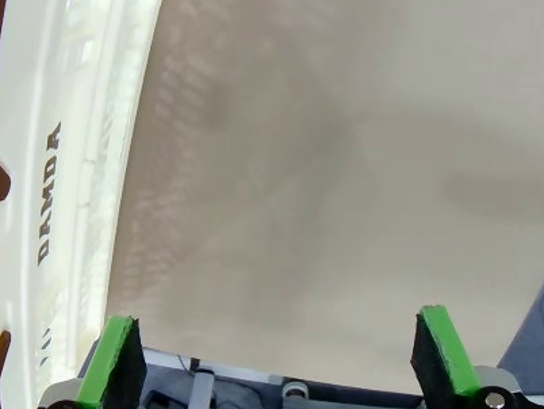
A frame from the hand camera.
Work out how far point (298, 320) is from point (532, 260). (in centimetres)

Roughly 20.3 centimetres

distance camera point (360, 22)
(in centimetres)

Roughly 30.1 centimetres

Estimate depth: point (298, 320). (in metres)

Roughly 0.398 metres

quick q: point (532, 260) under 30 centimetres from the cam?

No

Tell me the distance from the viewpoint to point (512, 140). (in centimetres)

Roughly 32.9 centimetres

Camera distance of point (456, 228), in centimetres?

Roughly 35.9 centimetres

